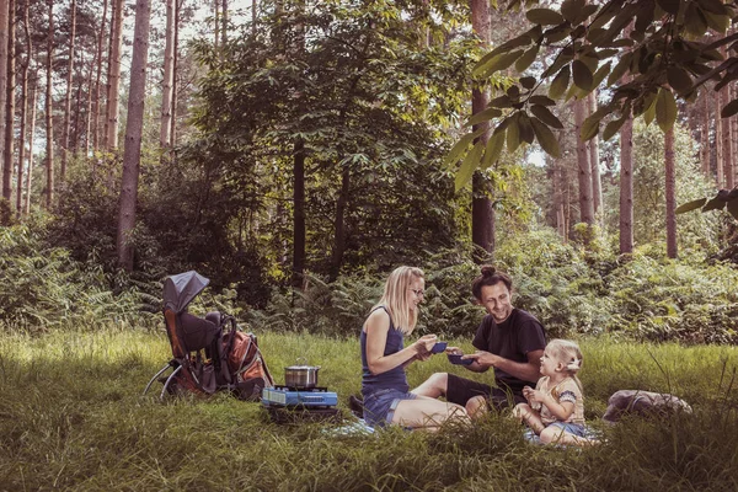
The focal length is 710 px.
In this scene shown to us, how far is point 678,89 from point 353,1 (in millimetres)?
13116

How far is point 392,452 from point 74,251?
12069 millimetres

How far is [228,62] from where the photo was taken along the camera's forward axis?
15234 mm

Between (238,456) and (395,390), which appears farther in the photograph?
(395,390)

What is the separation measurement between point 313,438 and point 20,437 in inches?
74.3

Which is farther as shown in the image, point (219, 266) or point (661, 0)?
point (219, 266)

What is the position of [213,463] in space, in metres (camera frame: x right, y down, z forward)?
(-0.87, 1.21, 3.98)

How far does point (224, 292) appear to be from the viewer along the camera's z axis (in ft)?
46.7

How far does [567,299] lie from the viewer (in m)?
11.9

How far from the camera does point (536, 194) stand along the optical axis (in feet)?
152

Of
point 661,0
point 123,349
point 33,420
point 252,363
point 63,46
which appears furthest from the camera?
point 63,46

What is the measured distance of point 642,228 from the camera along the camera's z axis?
27.9m

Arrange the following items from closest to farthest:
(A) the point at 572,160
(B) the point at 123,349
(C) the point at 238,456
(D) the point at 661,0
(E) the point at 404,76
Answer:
(D) the point at 661,0 < (C) the point at 238,456 < (B) the point at 123,349 < (E) the point at 404,76 < (A) the point at 572,160

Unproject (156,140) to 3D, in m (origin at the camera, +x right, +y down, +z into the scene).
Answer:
(-10.68, -5.29, 35.81)

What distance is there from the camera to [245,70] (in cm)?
1473

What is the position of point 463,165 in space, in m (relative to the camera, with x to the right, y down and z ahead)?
(0.29, -0.24, 2.16)

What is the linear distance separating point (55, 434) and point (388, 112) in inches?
435

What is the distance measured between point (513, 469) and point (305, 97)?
1155cm

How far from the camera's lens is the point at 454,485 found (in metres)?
3.49

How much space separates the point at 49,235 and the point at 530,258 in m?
9.63

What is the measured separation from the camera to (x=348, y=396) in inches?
267

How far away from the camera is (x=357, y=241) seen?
14.9m
